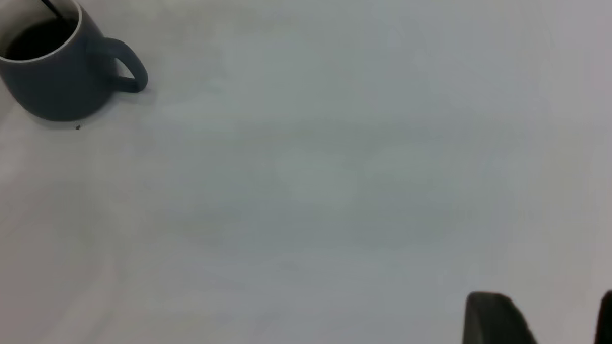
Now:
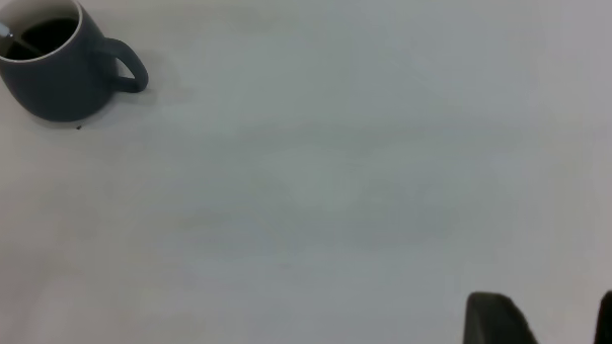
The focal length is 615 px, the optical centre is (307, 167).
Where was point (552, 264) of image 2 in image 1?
[552, 264]
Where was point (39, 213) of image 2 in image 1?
[38, 213]
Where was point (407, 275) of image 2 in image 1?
[407, 275]
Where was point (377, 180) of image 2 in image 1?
[376, 180]
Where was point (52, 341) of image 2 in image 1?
[51, 341]
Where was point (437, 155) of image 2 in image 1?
[436, 155]
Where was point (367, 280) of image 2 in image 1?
[366, 280]
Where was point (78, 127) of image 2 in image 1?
[77, 127]
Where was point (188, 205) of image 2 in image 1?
[188, 205]
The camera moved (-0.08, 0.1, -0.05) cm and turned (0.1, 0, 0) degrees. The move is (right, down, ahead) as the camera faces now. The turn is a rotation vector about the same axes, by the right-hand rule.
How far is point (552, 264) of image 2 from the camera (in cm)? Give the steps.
In image 1: (552, 264)
Lens distortion: small
Without the rotation = (552, 264) rotated by (-0.1, 0, 0) degrees = (552, 265)
Shift in y = 265 − 264 = 1 px, too small to triangulate
Depth by eye ≈ 48.9 cm
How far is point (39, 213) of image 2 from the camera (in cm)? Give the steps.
In image 1: (38, 213)
Lens distortion: small
Without the rotation = (38, 213) rotated by (-0.1, 0, 0) degrees = (38, 214)
Shift in x = 38 − 39 = -1 px, too small to triangulate
Depth by eye ≈ 51.8 cm
